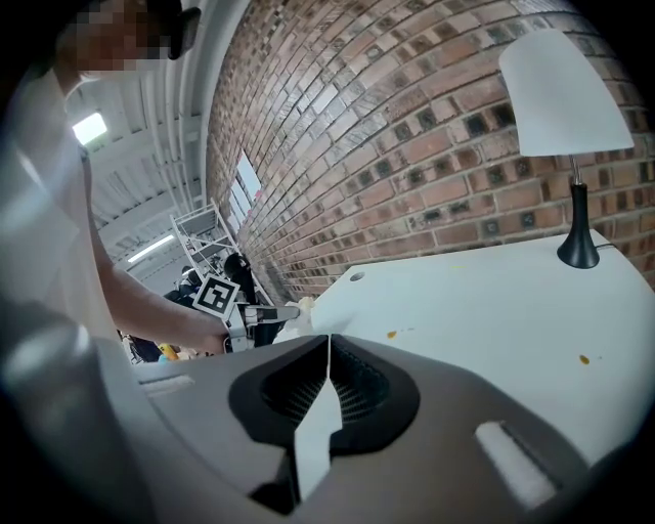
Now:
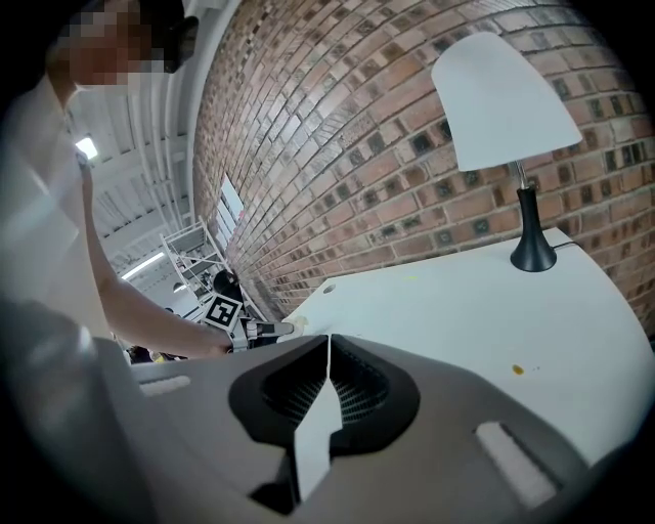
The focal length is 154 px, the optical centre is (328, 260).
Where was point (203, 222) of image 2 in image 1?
[214, 204]
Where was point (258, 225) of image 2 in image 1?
[276, 206]
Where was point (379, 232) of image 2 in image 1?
[421, 216]
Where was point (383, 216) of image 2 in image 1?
[428, 198]
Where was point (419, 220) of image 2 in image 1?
[467, 206]
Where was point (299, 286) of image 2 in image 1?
[317, 273]
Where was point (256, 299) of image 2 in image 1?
[266, 285]
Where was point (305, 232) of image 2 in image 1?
[331, 214]
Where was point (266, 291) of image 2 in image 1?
[278, 277]
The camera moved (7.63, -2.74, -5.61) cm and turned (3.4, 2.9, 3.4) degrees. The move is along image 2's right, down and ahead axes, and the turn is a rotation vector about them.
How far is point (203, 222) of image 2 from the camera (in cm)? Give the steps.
Same point in image 1: (214, 204)
Lens distortion: too large to triangulate
Estimated depth ≈ 182.1 cm
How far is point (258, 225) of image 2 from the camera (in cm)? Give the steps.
Same point in image 1: (276, 206)
Lens distortion: small
With the camera's turn undone = (276, 206) rotated by (-3.4, -2.9, -3.4) degrees = (265, 219)
Disparity in x = 265 - 258 = 7 px, too small to triangulate
Estimated depth ≈ 91.5 cm
